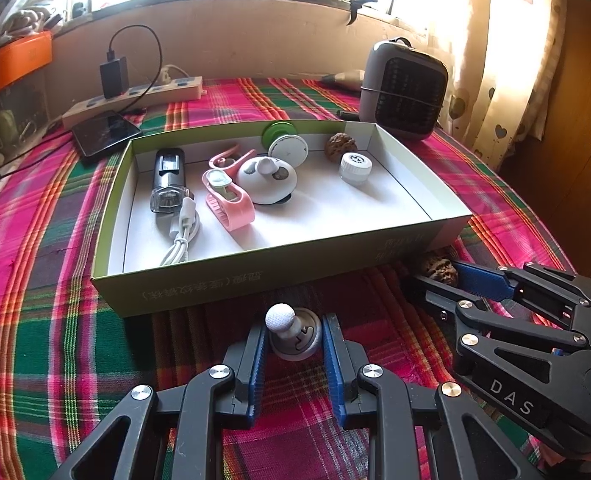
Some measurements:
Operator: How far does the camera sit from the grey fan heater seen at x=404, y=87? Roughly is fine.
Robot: 268 mm
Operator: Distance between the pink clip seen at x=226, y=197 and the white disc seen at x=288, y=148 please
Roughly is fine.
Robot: 76 mm
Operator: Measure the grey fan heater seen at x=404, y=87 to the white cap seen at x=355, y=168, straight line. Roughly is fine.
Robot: 169 mm
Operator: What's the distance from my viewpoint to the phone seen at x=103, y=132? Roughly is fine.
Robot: 239 mm
